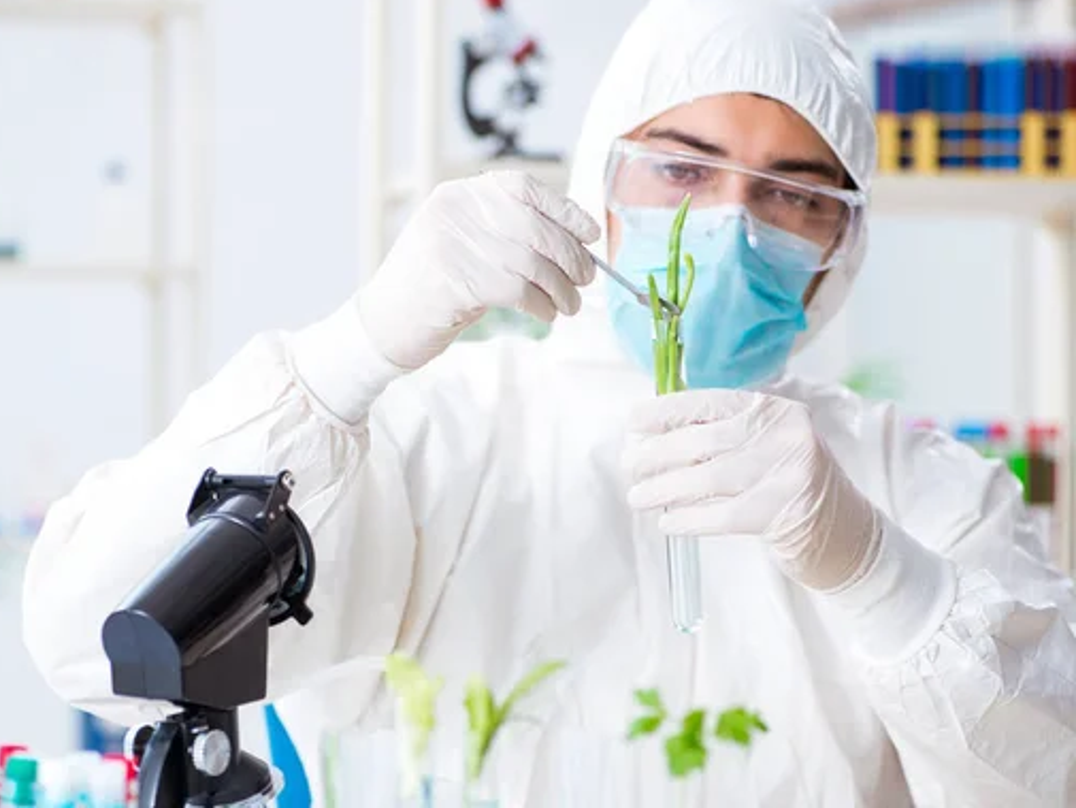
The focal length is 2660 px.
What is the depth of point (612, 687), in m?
1.641
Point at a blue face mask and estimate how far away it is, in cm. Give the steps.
Position in the image: (721, 295)
Endpoints: (618, 252), (804, 327)
Size in pixels = sqrt((804 - 618)^2 + (327 - 252)^2) = 201 px
True size ≈ 12.4 cm
Distance = focal length * true size / size in pixels = 2660 * 12.4 / 201 = 164.1 cm
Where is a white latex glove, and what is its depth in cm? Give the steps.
Position in the image: (787, 510)
Endpoints: (642, 404), (940, 621)
Size in pixels = sqrt((940 - 642)^2 + (621 - 404)^2) = 369 px
True size ≈ 20.5 cm
Distance = focal length * true size / size in pixels = 2660 * 20.5 / 369 = 147.8 cm
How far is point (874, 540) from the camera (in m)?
1.514
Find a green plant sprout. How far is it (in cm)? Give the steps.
Position in the image: (672, 318)
Endpoints: (665, 393), (687, 197)
Size in pixels = sqrt((687 - 665)^2 + (393 - 197)^2) = 197 px
True size ≈ 10.9 cm
Distance = focal length * true size / size in pixels = 2660 * 10.9 / 197 = 147.2 cm
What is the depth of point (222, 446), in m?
1.462
